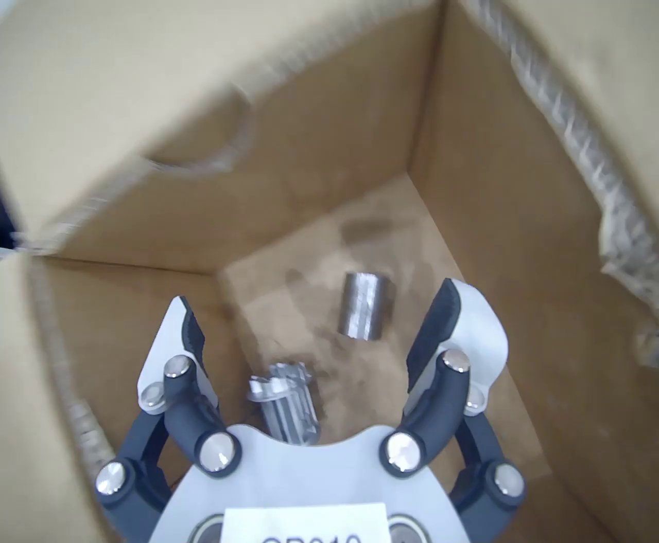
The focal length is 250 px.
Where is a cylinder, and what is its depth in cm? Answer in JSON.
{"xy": [364, 302], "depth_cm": 19.8}
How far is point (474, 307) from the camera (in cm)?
8.4
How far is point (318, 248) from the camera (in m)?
0.25
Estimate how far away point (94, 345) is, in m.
0.14
